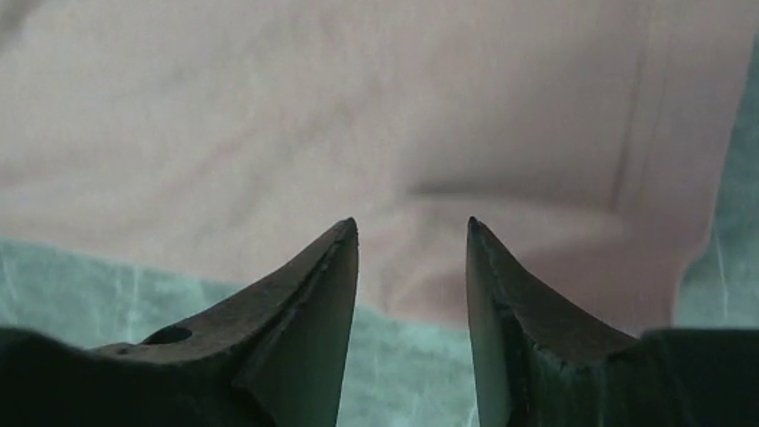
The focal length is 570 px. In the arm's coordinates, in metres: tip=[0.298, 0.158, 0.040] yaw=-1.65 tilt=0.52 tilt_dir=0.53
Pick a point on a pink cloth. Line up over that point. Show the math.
Pink cloth: pixel (244, 36)
Spot straight below the gripper: (444, 184)
Error right in the image ≈ -0.064 m
Error up in the image ≈ 0.042 m
Image right, in the arm's axes = (cos(yaw), sin(yaw)) = (cos(-1.65), sin(-1.65)) = (-0.079, -0.997)
Image up, in the arm's axes = (-sin(yaw), cos(yaw)) = (0.997, -0.079)
Move = error right * image right + error up * image up = -0.064 * (-0.079, -0.997) + 0.042 * (0.997, -0.079) = (0.047, 0.060) m
Goal = tip + move = (0.298, 0.158) + (0.047, 0.060) = (0.345, 0.218) m
Distance to move = sqrt(0.047^2 + 0.060^2) = 0.076 m
Lined up to begin with (within 0.02 m)? 0.076 >= 0.02, so no
